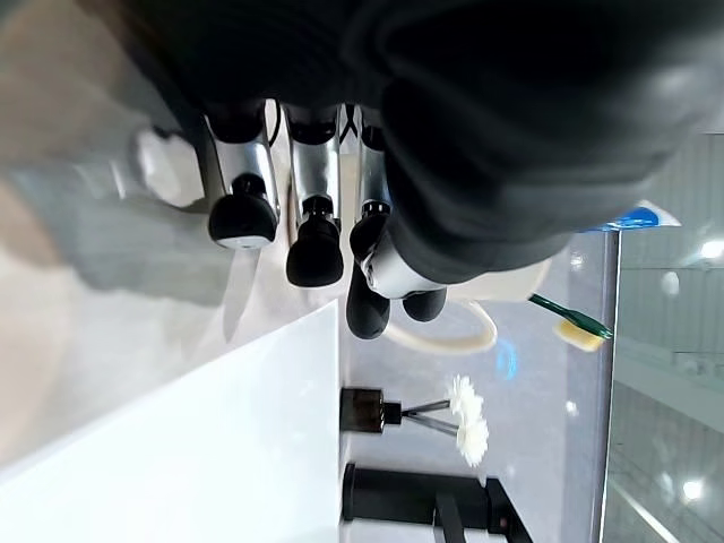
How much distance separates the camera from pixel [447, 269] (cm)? Roughly 8.0 cm from the viewpoint.
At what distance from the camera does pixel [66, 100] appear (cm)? I'd estimate 6.6 cm.
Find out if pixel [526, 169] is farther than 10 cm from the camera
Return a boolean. False
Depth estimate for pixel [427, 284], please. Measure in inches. It's 3.9 in away.
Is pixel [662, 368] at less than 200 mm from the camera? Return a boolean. False
